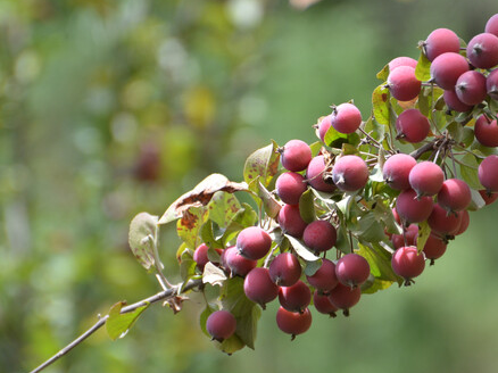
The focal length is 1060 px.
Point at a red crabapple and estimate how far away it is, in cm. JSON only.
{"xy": [260, 287], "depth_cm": 52.2}
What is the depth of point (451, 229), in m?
0.514
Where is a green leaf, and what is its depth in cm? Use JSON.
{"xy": [143, 239], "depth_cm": 58.3}
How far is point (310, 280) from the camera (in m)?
0.525
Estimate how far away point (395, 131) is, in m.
0.540
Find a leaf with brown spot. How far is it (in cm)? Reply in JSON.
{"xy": [200, 196], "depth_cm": 55.9}
